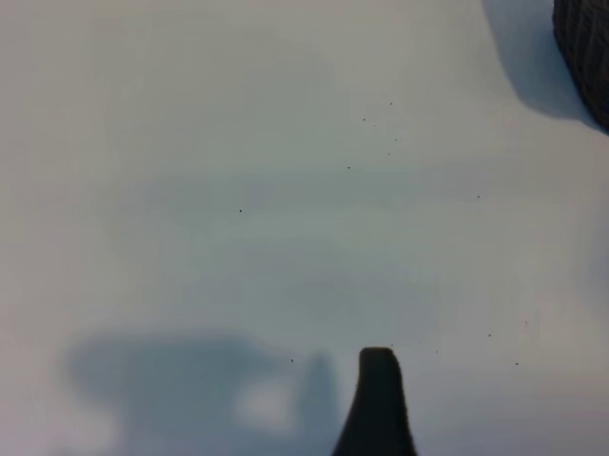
The range from the camera to the point at (454,316) is 32 cm.
Between the point at (76,390) and the point at (144,115), the one that lies farther from the camera is the point at (144,115).
Between the point at (454,316) and the point at (178,321), the distance is 18 cm.
The actual distance between the point at (280,166) and the point at (278,390) is close to 17 cm.
The vector from the point at (76,390) to the point at (144,115) has a length of 22 cm.
Along the camera's viewing axis, the point at (425,256) is 35 cm out.
The camera is separated from the point at (178,321) by 32 cm.
